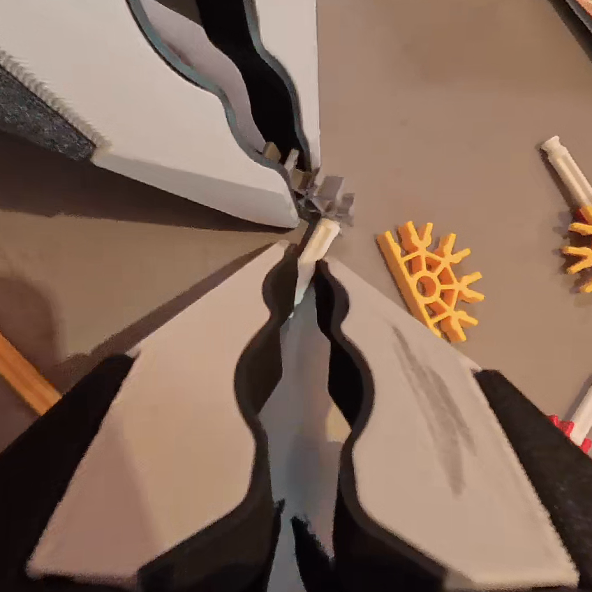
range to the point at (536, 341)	17 centimetres.
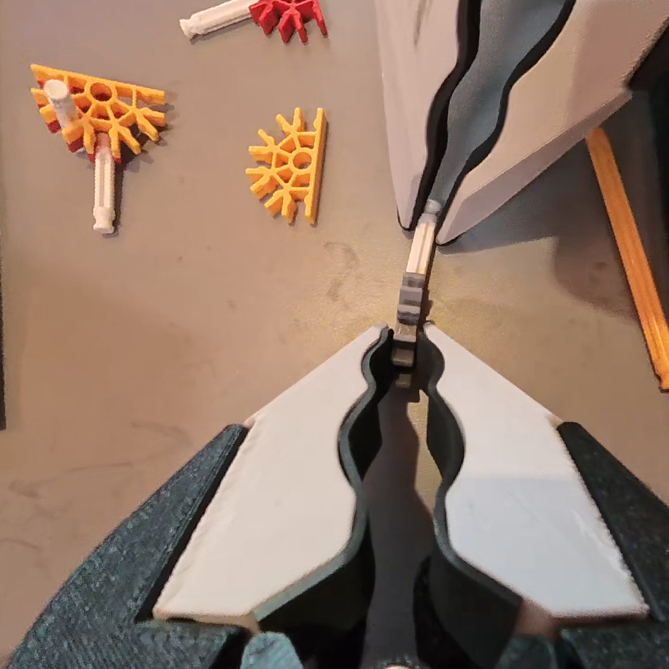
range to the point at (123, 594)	7 centimetres.
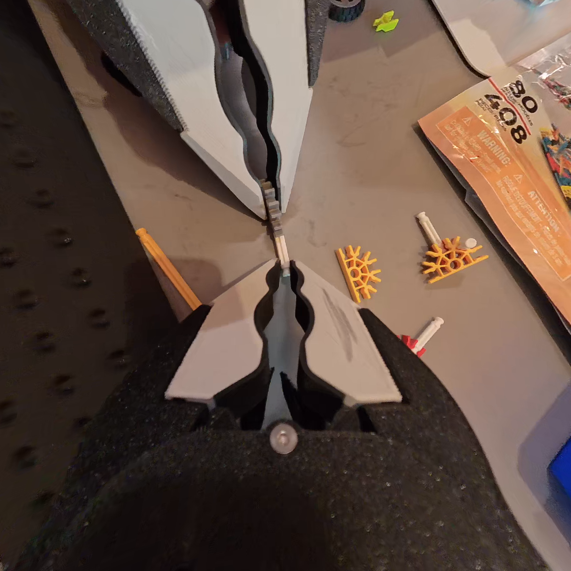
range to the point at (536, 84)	21 centimetres.
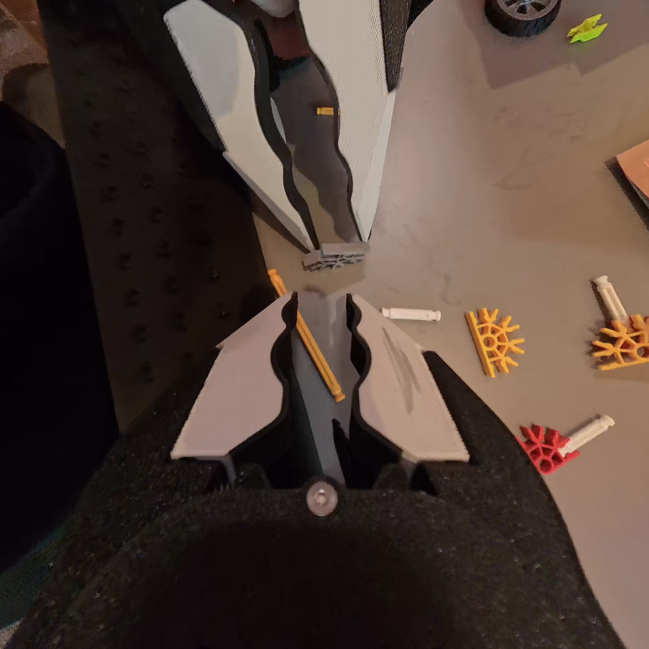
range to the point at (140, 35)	9 centimetres.
